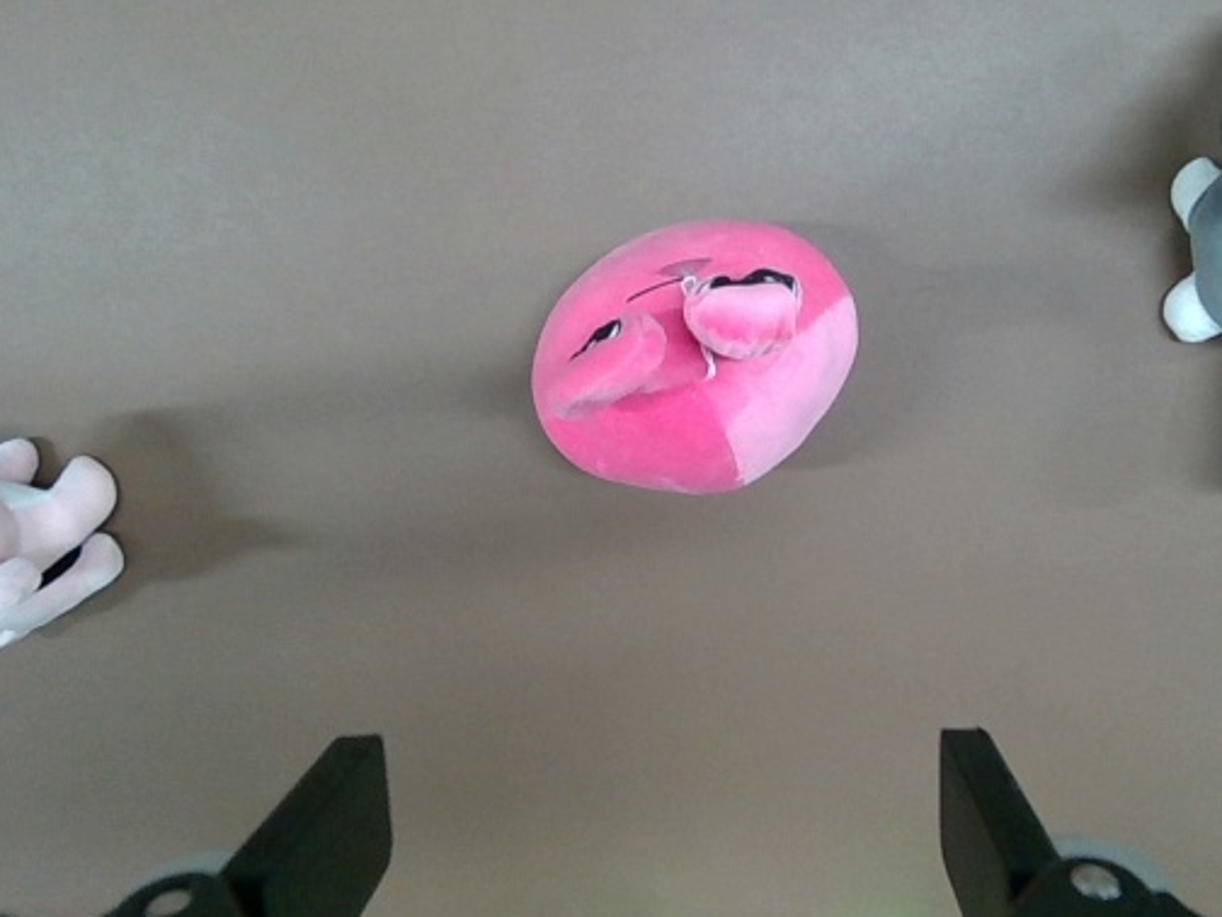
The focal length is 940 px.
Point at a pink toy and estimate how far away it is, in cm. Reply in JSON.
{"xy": [692, 355], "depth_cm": 44.6}
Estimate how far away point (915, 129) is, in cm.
57.6
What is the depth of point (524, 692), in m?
0.66
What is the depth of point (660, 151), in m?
0.58
